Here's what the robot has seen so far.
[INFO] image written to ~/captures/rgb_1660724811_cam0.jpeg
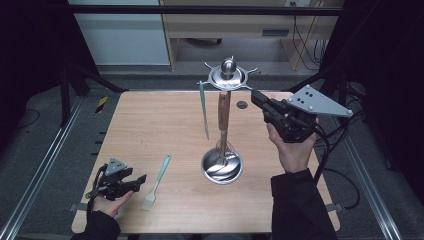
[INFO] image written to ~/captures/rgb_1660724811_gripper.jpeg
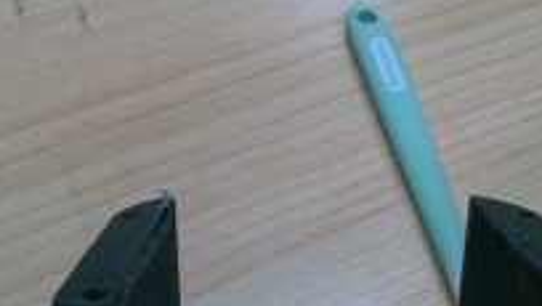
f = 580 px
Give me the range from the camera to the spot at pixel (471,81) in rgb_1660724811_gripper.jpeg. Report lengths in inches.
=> 8.1 in
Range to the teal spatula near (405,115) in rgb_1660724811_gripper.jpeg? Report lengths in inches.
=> 7.4 in
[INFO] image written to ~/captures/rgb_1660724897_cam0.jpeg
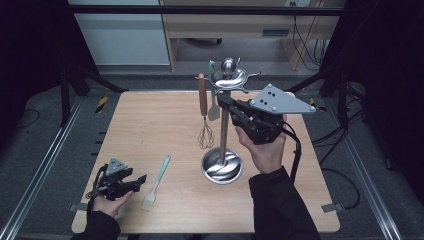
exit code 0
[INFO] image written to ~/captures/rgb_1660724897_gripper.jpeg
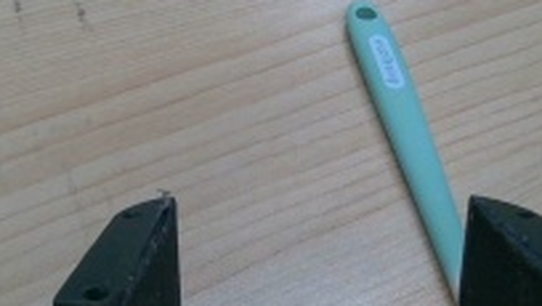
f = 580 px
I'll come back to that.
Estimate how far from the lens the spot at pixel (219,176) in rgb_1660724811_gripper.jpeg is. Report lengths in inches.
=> 7.0 in
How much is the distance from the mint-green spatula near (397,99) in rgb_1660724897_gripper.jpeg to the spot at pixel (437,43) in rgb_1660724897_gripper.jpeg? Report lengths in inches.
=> 1.5 in
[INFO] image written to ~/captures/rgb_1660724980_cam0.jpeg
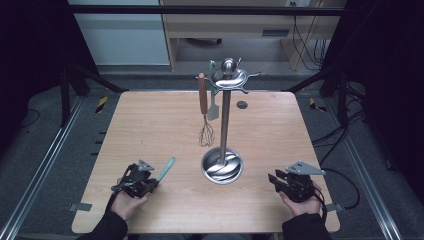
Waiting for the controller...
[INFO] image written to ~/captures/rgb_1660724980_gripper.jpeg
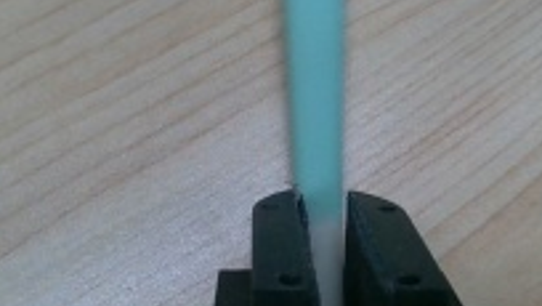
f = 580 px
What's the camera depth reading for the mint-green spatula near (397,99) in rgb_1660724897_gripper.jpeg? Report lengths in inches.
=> 7.5 in
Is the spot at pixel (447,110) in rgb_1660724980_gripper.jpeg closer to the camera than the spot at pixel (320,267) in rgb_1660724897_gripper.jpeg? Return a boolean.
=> True
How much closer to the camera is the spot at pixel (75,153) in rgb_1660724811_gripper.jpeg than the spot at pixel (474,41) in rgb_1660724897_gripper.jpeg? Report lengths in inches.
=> 1.4 in
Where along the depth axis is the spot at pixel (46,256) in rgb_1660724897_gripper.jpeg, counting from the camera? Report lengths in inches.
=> 6.3 in
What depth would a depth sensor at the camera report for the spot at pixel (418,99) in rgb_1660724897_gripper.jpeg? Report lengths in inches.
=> 7.6 in
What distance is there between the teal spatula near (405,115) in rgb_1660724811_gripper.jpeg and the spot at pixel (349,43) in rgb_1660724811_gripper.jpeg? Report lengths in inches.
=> 1.6 in
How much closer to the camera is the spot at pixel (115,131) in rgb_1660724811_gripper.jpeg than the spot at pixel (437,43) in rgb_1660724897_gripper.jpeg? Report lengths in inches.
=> 1.1 in
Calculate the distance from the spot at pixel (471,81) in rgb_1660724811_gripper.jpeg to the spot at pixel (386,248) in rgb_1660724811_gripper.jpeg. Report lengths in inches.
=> 3.0 in
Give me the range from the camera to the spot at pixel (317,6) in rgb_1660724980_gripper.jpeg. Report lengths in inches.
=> 5.0 in
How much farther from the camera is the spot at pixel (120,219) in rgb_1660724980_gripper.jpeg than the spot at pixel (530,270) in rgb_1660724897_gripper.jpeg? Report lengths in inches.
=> 1.5 in
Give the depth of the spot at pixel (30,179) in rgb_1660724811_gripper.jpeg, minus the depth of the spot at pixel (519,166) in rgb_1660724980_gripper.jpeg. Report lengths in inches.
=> 2.0 in
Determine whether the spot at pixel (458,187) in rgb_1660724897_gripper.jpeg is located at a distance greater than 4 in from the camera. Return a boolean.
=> True
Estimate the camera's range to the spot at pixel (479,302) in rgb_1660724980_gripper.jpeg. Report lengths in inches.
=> 4.4 in
